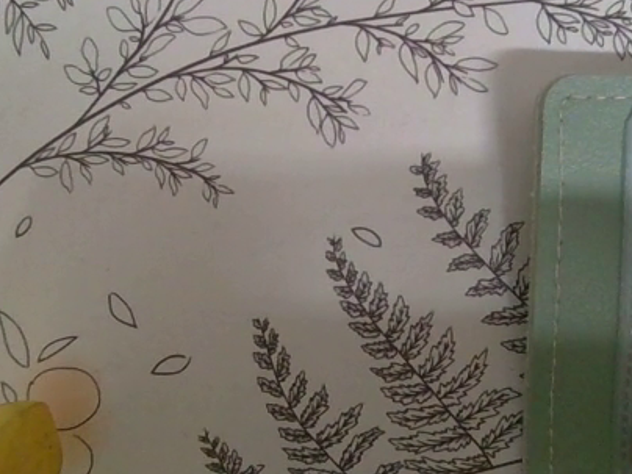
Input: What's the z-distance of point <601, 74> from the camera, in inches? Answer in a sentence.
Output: Looking through the camera, point <601, 74> is about 3.7 inches away.
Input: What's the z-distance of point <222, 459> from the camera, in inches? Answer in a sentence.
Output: Looking through the camera, point <222, 459> is about 4.1 inches away.
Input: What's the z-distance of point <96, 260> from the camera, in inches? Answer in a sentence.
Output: Looking through the camera, point <96, 260> is about 4.1 inches away.
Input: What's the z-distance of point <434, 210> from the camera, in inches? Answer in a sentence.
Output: Looking through the camera, point <434, 210> is about 3.9 inches away.
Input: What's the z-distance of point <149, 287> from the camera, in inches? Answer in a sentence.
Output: Looking through the camera, point <149, 287> is about 4.1 inches away.
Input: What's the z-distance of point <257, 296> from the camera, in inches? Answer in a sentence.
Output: Looking through the camera, point <257, 296> is about 4.0 inches away.
